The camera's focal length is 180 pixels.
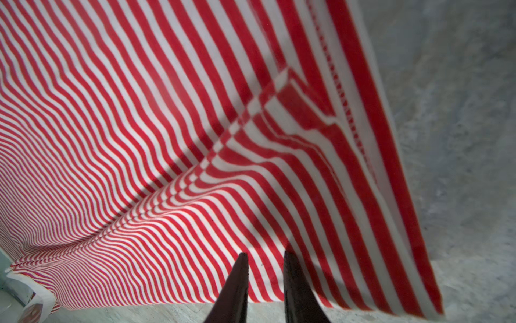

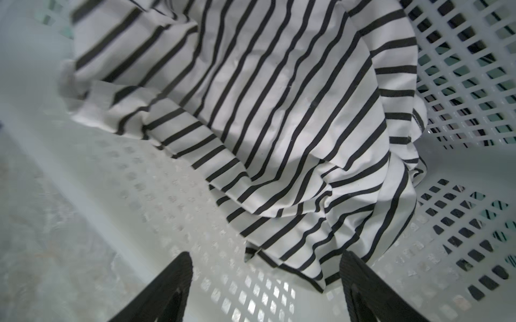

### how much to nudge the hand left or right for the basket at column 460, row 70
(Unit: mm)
148 right

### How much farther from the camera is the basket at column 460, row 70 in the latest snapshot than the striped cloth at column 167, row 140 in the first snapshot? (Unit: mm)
38

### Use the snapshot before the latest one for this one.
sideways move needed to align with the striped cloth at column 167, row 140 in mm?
50 left

